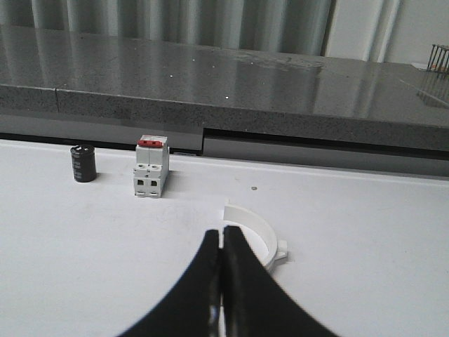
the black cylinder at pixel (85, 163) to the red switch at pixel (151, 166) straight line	9.3 cm.
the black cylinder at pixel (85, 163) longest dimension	5.4 cm.
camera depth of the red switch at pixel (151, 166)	45.7 cm.
